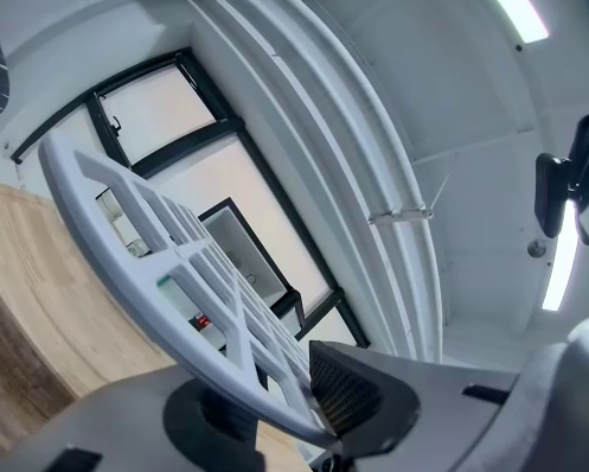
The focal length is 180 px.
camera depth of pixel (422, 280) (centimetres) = 113.0
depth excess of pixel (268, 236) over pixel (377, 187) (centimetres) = 35.0
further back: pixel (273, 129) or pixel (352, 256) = pixel (352, 256)
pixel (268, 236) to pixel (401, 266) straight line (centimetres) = 99.8
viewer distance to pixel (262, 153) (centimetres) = 129.0
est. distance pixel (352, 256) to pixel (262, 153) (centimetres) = 103.7
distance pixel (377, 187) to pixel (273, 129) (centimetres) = 73.0
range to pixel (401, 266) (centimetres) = 116.7
